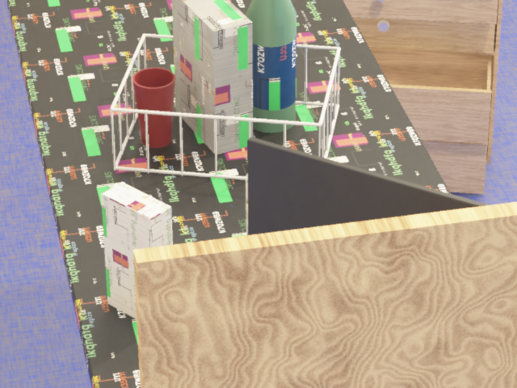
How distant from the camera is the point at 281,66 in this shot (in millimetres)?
2792

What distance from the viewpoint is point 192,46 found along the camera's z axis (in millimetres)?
2771

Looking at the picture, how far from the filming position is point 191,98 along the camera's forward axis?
283.1cm

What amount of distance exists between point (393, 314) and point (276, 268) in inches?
4.96

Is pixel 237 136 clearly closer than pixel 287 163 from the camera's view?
No

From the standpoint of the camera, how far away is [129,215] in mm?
2361

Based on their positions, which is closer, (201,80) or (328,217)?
(328,217)

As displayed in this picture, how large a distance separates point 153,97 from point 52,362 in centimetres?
127.2

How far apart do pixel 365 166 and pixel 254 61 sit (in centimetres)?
23.1

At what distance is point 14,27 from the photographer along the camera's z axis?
3.149 meters

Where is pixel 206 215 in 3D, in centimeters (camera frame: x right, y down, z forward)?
(-7.5, 3.1, 265.9)

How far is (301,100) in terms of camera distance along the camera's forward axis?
2.935m

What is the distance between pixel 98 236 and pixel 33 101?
1.329 feet

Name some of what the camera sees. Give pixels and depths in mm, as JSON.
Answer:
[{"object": "cup", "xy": [157, 99], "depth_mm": 2760}]

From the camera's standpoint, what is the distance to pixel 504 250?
5.369 ft

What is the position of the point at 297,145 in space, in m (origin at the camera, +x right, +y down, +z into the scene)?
(0.060, -0.073, 2.819)

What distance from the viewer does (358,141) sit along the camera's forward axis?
2830 mm

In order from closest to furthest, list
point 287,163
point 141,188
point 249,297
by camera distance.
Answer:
1. point 249,297
2. point 287,163
3. point 141,188
